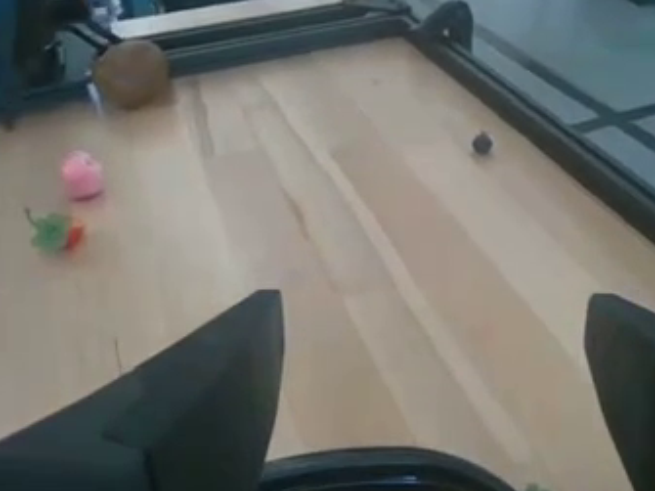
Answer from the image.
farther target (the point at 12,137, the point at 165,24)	the point at 165,24
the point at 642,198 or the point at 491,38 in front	the point at 642,198
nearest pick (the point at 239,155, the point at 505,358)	the point at 505,358
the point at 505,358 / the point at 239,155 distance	27.1 cm
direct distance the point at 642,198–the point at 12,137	49.5 cm
